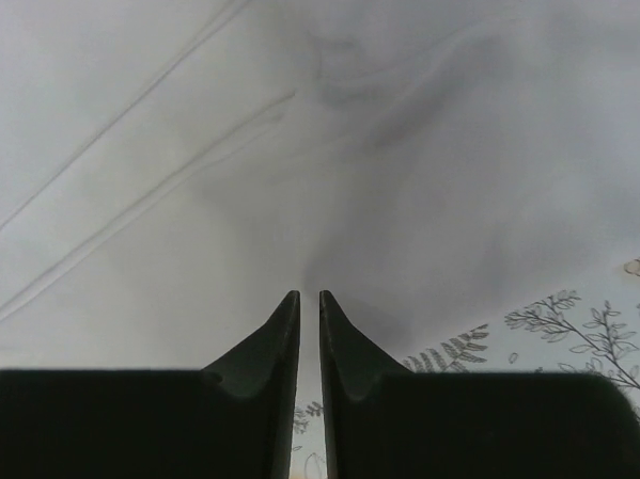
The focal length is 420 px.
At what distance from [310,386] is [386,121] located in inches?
4.60

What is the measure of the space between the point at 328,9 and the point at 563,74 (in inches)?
2.77

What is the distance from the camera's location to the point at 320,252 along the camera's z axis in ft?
0.512

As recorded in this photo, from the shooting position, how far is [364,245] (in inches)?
6.00

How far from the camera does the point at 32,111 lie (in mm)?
150

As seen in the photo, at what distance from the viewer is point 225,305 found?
6.79 inches

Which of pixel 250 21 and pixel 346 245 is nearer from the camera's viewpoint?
pixel 250 21

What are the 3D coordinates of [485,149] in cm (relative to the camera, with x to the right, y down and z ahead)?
(5.2, -2.8, 13.3)

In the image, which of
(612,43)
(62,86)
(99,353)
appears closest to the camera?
(612,43)

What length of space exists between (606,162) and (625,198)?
1.4cm

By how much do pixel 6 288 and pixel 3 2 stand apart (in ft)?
0.393

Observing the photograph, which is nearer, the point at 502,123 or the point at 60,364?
the point at 502,123

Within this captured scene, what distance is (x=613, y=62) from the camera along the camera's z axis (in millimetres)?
118

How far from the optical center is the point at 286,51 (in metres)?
0.129

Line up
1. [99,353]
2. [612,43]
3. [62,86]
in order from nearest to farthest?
1. [612,43]
2. [62,86]
3. [99,353]

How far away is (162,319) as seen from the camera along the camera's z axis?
7.10 inches

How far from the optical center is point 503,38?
12.0 centimetres

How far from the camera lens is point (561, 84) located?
0.122 m

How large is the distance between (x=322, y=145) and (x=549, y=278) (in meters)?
0.092

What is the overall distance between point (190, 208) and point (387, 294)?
0.081m

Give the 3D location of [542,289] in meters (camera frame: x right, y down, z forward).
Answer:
(0.079, 0.018, 0.149)

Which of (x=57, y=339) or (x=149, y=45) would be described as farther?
(x=57, y=339)

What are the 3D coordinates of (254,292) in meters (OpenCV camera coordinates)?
(-0.026, 0.021, 0.168)
